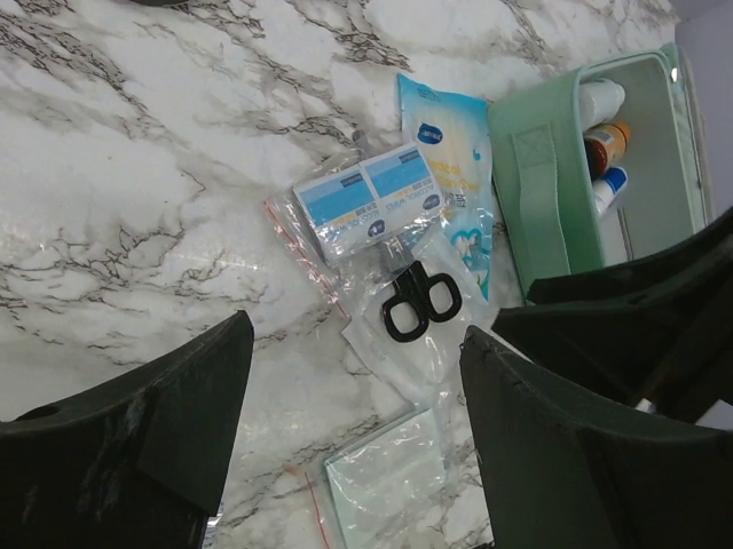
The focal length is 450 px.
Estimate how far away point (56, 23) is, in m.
0.20
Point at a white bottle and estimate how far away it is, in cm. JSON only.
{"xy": [601, 97], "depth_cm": 42.4}
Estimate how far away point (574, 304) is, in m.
0.23
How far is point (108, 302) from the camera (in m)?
0.21
